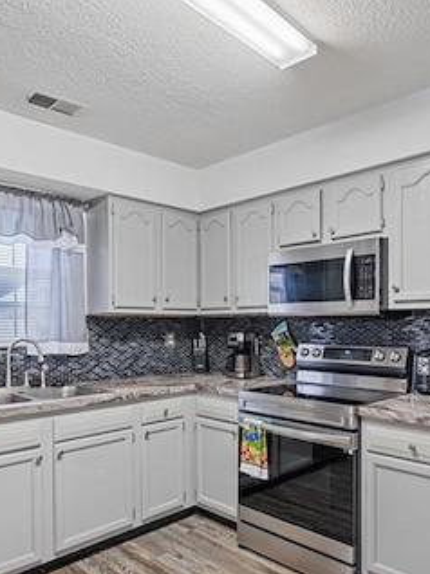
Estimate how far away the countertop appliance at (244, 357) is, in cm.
365.8
